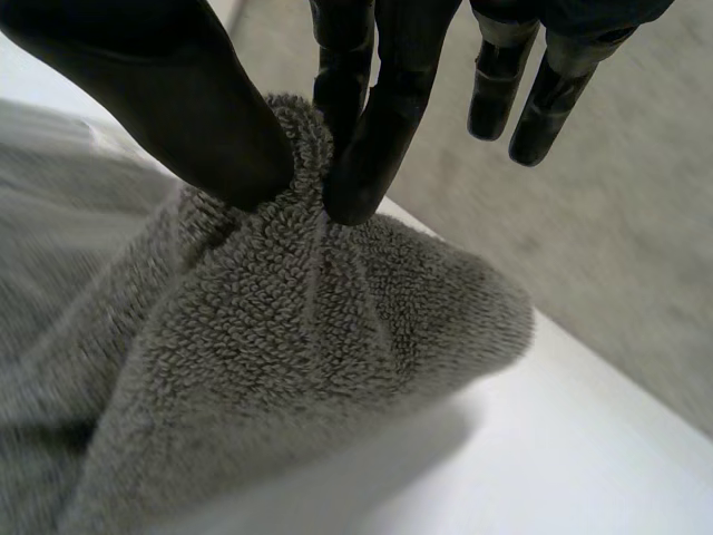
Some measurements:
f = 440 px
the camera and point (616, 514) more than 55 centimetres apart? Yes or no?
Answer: no
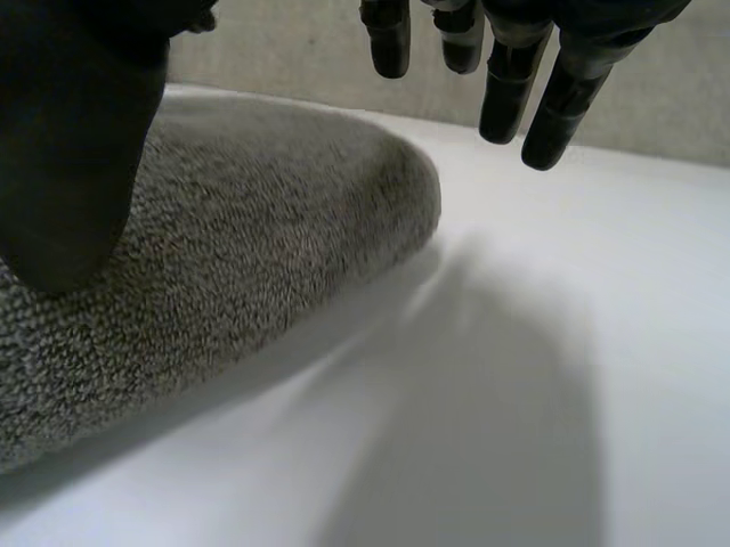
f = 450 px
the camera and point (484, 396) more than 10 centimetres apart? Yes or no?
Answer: yes
